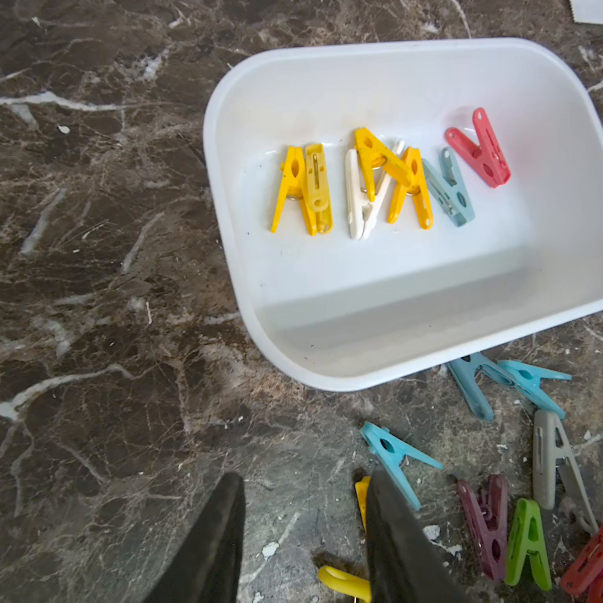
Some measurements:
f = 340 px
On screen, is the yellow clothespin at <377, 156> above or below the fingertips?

above

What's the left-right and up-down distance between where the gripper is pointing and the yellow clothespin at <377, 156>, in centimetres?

right by 4.9 centimetres, up by 6.8 centimetres

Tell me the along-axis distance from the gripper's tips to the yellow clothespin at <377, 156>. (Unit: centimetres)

roughly 17.9 centimetres

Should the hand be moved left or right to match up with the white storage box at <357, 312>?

right

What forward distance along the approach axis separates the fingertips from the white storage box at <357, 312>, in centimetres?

roughly 13.4 centimetres

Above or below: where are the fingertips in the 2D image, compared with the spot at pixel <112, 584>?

above

